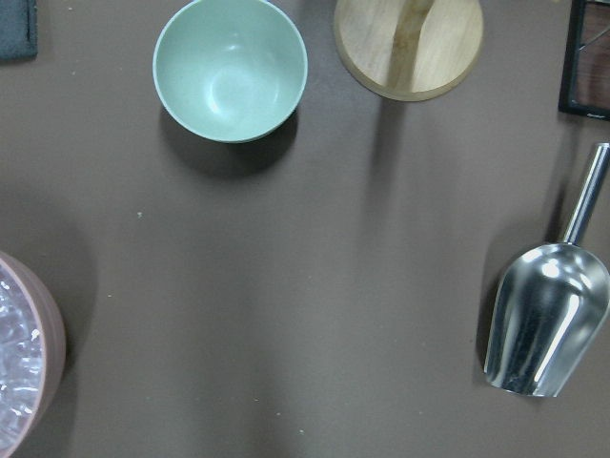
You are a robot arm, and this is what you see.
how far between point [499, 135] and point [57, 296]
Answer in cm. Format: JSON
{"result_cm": 45.7}

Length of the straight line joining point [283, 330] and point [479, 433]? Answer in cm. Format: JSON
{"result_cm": 20.9}

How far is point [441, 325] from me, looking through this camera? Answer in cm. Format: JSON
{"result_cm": 42.3}

